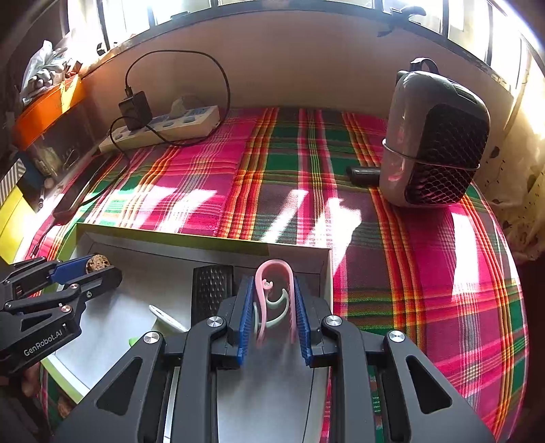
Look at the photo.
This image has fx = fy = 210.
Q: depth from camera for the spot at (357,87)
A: 29 centimetres.
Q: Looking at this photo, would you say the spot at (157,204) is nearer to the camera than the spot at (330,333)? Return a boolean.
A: False
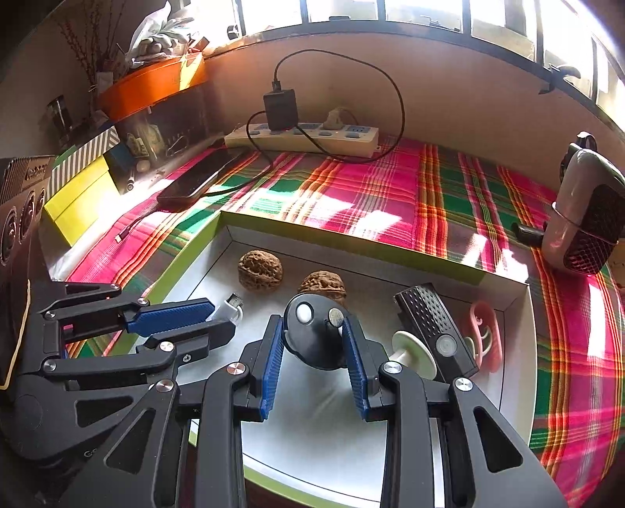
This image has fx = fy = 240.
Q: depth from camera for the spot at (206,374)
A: 13 centimetres.
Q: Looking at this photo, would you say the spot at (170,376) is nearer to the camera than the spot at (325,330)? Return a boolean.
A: True
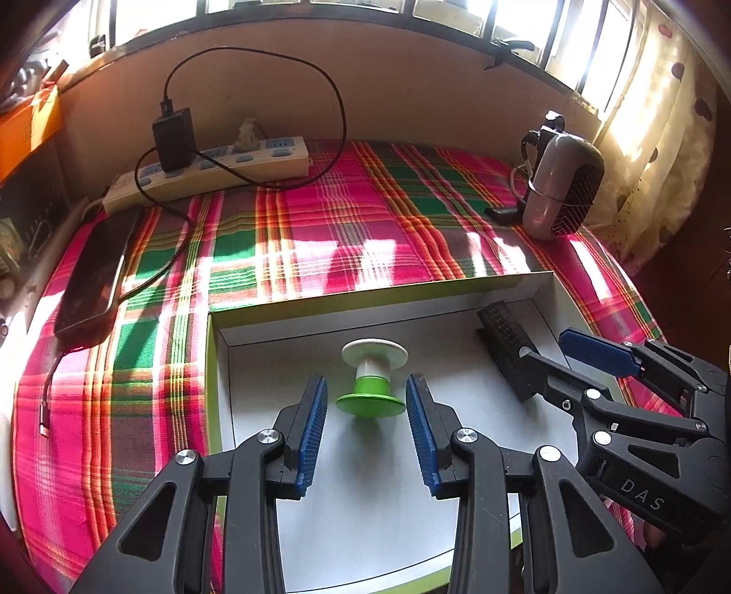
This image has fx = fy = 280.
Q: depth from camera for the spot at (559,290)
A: 18 centimetres.
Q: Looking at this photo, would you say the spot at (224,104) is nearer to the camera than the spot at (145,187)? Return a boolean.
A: False
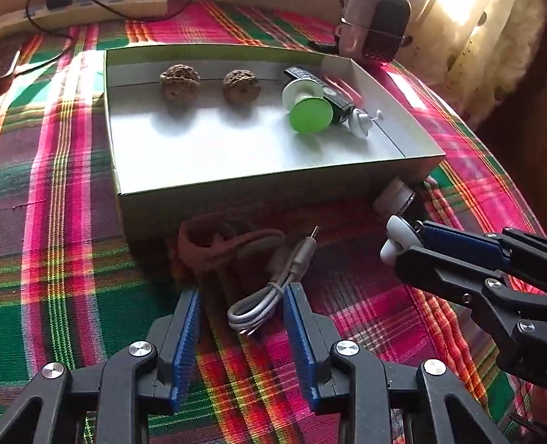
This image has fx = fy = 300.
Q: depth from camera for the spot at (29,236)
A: 11 centimetres.
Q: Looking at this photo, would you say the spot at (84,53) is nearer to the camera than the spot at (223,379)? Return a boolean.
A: False
